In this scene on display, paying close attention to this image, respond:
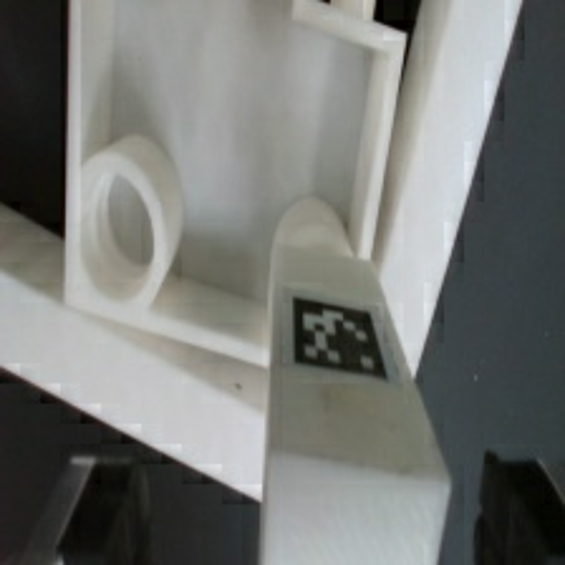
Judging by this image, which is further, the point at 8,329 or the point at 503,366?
the point at 503,366

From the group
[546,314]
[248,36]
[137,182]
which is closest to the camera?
[137,182]

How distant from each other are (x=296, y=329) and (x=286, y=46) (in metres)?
0.081

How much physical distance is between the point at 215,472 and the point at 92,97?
0.085 m

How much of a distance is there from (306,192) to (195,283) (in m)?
0.049

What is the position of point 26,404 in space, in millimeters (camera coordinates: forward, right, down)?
(175, -114, 31)

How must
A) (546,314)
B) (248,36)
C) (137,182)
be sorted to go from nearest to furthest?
1. (137,182)
2. (248,36)
3. (546,314)

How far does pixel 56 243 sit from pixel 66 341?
32 millimetres

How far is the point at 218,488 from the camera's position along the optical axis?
184mm

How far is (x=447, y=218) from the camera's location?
133mm

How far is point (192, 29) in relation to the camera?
5.85 inches

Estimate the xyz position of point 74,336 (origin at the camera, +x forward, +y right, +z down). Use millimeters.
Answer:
(138, -73, 11)

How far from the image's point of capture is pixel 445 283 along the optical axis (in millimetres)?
169

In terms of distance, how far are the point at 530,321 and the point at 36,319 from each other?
194mm

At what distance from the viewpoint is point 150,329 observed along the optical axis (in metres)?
0.138

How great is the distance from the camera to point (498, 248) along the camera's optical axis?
166 millimetres

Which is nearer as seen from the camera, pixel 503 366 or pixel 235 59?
pixel 235 59

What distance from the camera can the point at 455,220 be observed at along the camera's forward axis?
133 mm

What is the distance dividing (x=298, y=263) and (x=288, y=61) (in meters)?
0.057

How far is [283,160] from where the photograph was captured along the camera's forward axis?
0.157m

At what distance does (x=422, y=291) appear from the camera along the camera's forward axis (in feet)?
0.451

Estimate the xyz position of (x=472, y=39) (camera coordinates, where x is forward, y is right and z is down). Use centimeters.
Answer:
(12.3, 5.7, -4.1)

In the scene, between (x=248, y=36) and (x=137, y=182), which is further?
(x=248, y=36)
